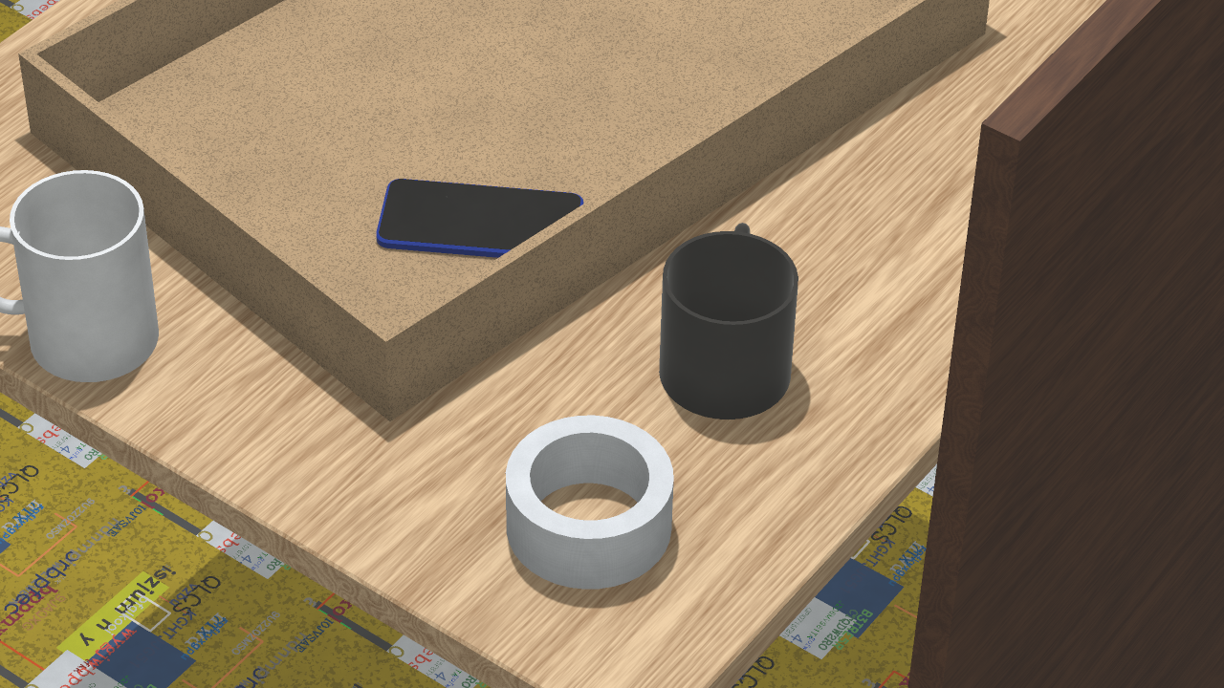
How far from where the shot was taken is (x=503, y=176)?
2237 mm

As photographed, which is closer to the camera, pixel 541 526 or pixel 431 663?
pixel 541 526

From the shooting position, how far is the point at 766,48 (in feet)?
7.69

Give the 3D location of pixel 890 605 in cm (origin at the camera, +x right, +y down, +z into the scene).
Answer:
(27.7, 26.0, 308.5)

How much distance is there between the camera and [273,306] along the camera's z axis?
211.1 centimetres

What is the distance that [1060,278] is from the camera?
1496 millimetres

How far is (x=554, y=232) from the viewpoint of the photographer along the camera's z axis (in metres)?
2.09

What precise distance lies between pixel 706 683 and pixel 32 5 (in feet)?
6.79

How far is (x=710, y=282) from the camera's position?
210.0 centimetres

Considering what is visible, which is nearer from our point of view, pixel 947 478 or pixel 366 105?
pixel 947 478

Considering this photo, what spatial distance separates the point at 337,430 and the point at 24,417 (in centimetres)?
126.7

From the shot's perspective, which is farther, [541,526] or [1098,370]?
[541,526]

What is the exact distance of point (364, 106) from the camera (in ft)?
7.51

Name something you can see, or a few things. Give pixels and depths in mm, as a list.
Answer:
- phone [466,216]: 2194 mm

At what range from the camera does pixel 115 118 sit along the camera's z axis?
216.6cm

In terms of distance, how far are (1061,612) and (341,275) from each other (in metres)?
0.63

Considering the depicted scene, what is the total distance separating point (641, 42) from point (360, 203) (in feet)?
0.90

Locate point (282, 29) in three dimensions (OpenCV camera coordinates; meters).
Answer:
(-0.250, -0.239, 2.352)
